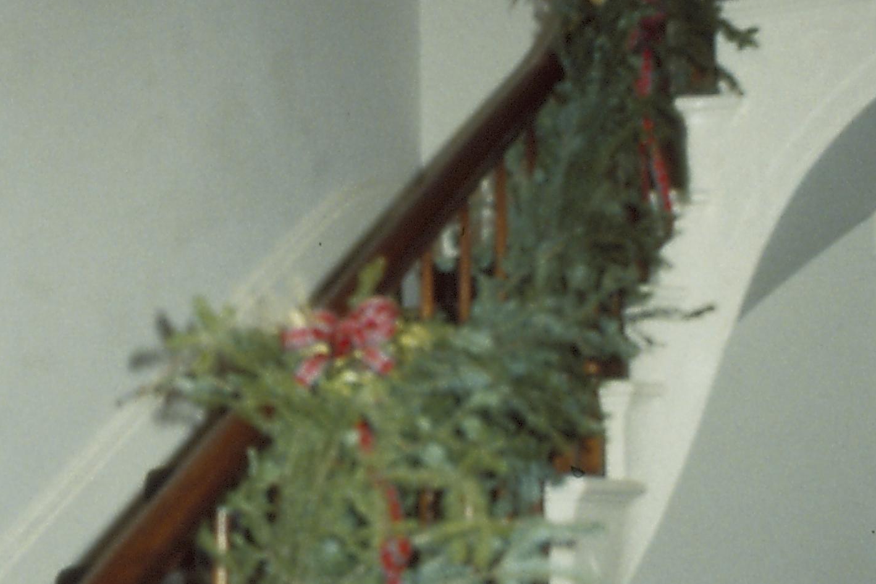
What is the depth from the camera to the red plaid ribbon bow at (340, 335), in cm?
190.4
